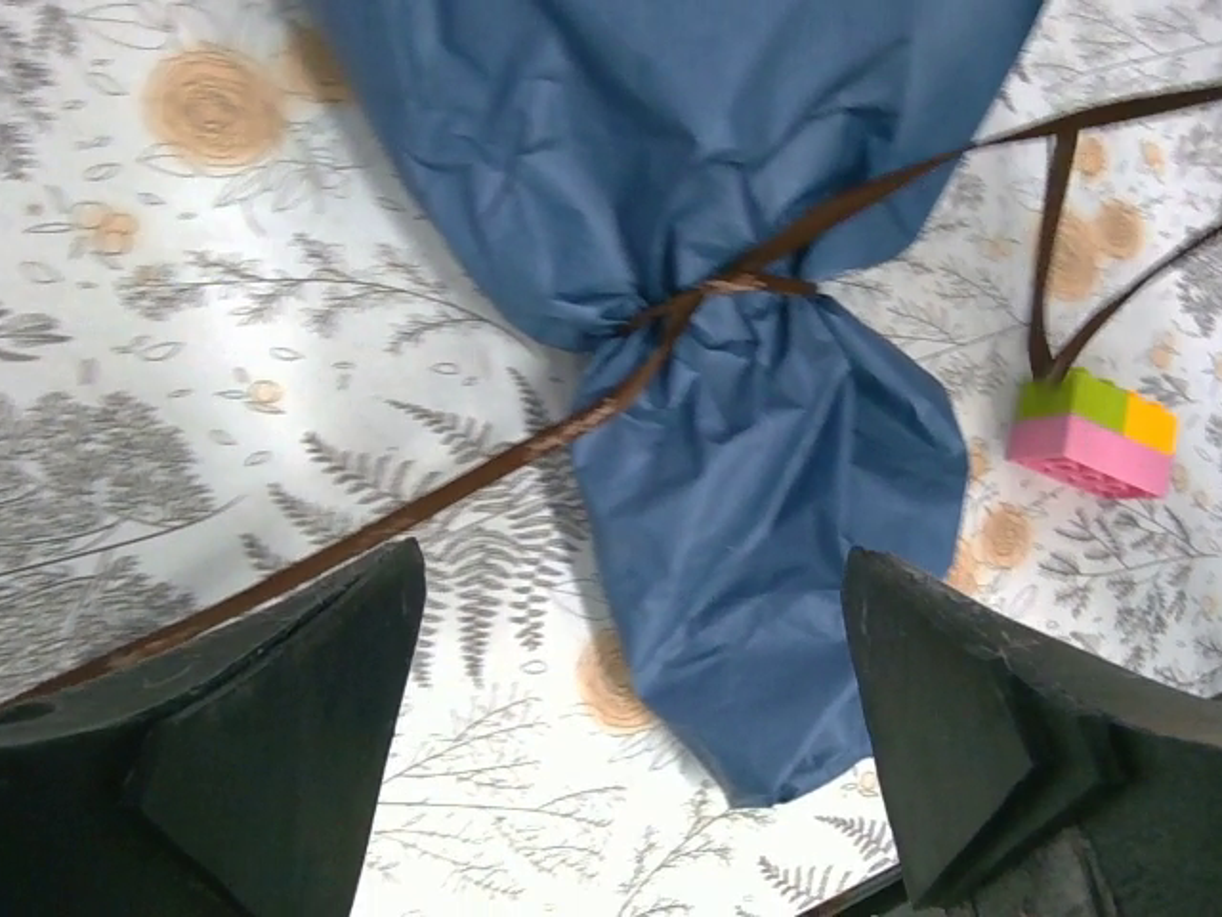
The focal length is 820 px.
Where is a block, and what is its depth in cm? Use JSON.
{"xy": [1066, 447], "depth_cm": 34.5}
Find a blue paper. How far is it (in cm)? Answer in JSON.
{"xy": [610, 132], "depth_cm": 23.7}
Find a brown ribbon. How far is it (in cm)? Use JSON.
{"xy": [745, 277], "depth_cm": 25.6}
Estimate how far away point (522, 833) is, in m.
0.284
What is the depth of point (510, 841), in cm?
28.3
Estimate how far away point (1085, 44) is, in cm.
40.7
